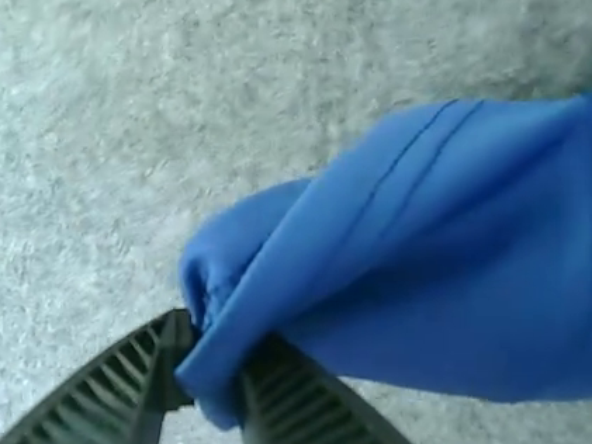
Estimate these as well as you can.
distant one of the spot at column 118, row 401, the spot at column 54, row 294 ... The spot at column 54, row 294.
distant one of the spot at column 475, row 425, the spot at column 146, row 358 ... The spot at column 475, row 425.
distant one of the spot at column 301, row 256, the spot at column 393, row 416 ... The spot at column 393, row 416.
camera depth of the spot at column 346, row 249 ... 13 cm.
